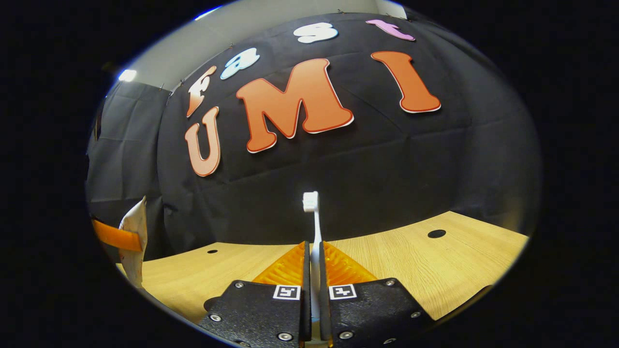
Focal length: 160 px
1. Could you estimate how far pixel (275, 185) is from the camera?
Close to 50.7 centimetres.
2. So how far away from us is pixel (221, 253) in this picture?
That's 50.0 centimetres.
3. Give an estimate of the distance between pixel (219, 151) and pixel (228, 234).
They're about 44.2 centimetres apart.
